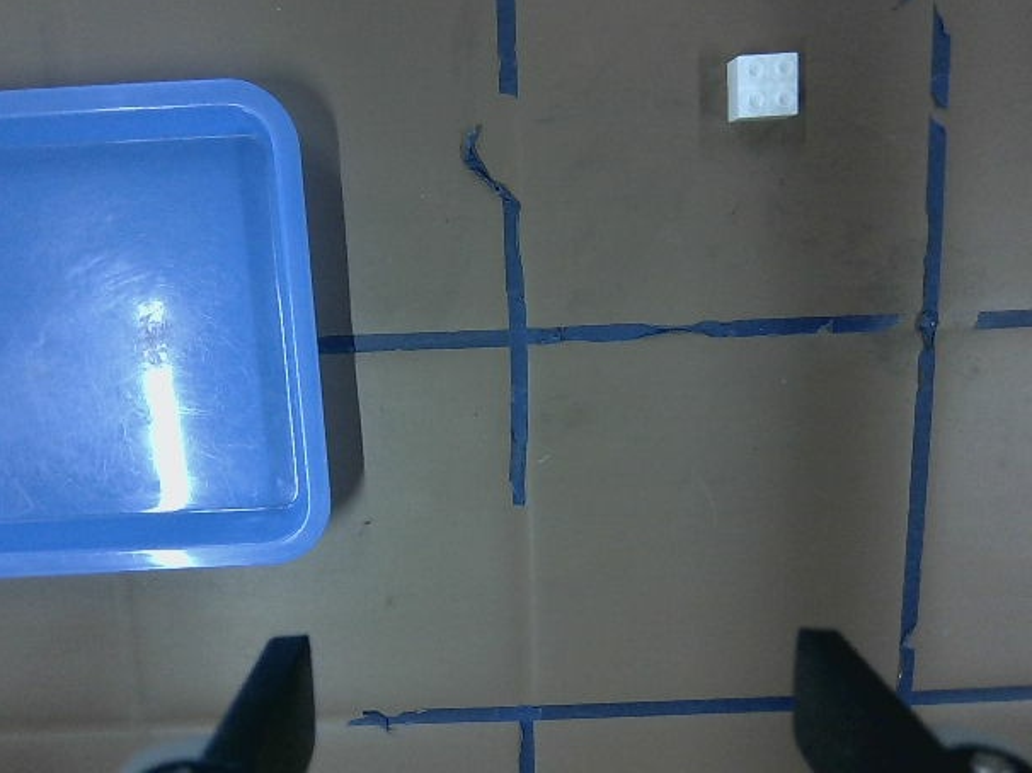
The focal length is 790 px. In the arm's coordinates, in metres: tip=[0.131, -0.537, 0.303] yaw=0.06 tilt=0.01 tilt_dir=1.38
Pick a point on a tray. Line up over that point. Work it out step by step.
Tray: pixel (114, 331)
Spot straight below the gripper: (511, 408)
Gap right in the image: about -0.229 m
Gap up in the image: about 0.050 m
Image right, in the arm's axes = (cos(yaw), sin(yaw)) = (cos(0.06), sin(0.06)) = (0.998, 0.060)
Image up, in the arm's axes = (-sin(yaw), cos(yaw)) = (-0.060, 0.998)
Move = gap right * image right + gap up * image up = -0.229 * (0.998, 0.060) + 0.050 * (-0.060, 0.998) = (-0.232, 0.036) m
New position = tip + move = (0.131, -0.537) + (-0.232, 0.036) = (-0.101, -0.501) m
Length of the move = sqrt((-0.232)^2 + 0.036^2) = 0.235 m
Lined up before the move (within 0.02 m)? 0.235 >= 0.02, so no
